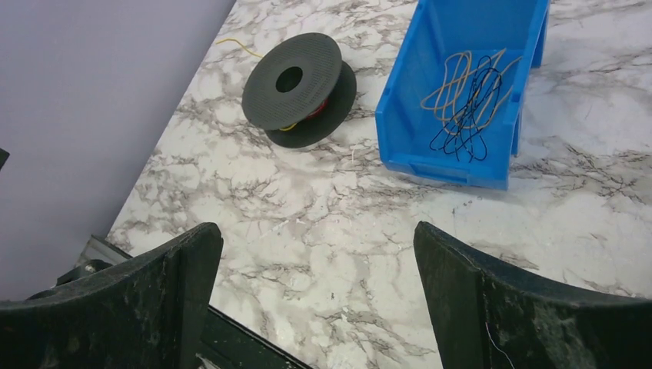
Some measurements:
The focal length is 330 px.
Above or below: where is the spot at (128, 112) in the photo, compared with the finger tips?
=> In the photo, the spot at (128, 112) is above the finger tips.
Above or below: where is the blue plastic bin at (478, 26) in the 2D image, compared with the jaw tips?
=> The blue plastic bin at (478, 26) appears above the jaw tips in the 2D image.
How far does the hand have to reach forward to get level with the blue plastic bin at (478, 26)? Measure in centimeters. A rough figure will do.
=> Approximately 38 centimetres.
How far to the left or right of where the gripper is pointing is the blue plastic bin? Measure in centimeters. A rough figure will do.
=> Should be 21 centimetres to the right.
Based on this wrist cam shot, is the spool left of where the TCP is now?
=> yes
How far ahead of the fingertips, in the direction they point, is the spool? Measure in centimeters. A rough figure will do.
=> Approximately 39 centimetres.
